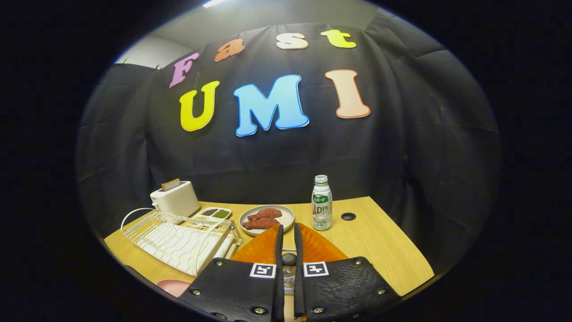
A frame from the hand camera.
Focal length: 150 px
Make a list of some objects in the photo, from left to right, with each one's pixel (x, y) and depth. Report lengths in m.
- white toaster: [182, 201]; 0.473 m
- colorful letter: [188, 122]; 0.619 m
- reddish brown sausage: [265, 223]; 0.439 m
- reddish brown sausage: [271, 213]; 0.506 m
- colorful letter: [283, 95]; 0.554 m
- round white plate: [286, 220]; 0.465 m
- white green bottle: [321, 196]; 0.363 m
- colorful letter: [351, 105]; 0.528 m

